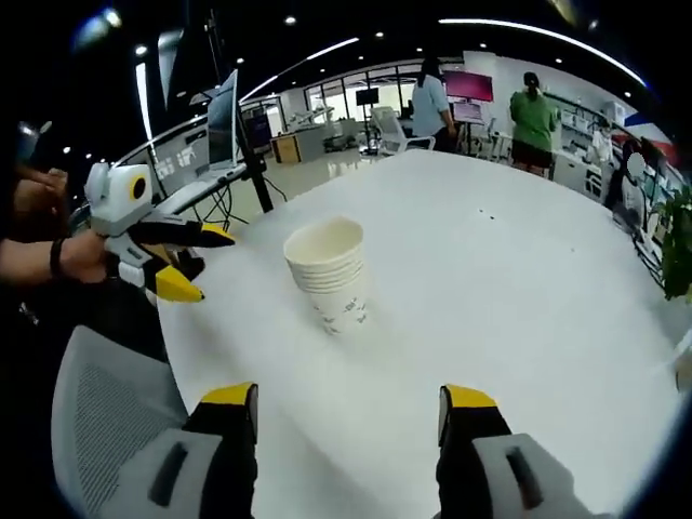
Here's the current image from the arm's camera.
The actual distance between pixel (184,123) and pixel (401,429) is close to 623.5 cm.
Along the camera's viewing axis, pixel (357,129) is 439.0 cm out.
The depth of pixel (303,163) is 405.3 cm.
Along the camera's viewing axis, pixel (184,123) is 335.1 cm out.
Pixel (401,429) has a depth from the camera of 16.4 cm.
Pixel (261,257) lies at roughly 41.4 cm from the camera.
